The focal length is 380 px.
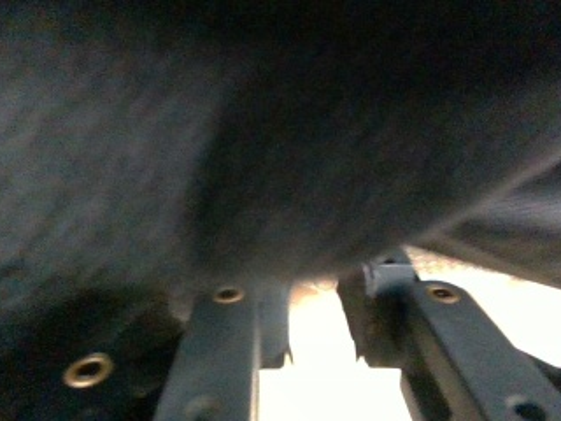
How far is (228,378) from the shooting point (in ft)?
0.180

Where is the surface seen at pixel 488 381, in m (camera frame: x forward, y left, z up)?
(0.054, -0.030, -0.024)

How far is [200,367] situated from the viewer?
5.6cm

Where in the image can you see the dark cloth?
(274, 148)

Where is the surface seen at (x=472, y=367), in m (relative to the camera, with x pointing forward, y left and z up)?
(0.056, -0.029, -0.023)

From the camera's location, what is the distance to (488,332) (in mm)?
64

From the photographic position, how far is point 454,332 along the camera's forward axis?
0.210 ft

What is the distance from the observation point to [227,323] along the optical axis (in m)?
0.065

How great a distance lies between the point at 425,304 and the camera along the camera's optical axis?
71 mm

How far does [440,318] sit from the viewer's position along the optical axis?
0.221ft

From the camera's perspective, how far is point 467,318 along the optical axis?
6.7 cm
